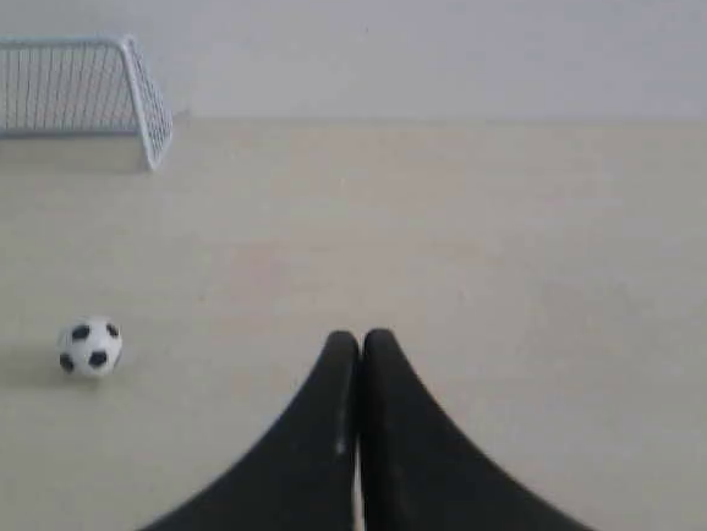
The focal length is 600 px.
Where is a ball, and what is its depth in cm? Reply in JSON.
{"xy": [91, 345], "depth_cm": 34.1}
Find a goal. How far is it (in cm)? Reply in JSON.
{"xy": [81, 91], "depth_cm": 61.4}
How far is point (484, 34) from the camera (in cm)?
60.8
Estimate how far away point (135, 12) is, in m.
0.613
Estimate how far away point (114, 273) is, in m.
0.442
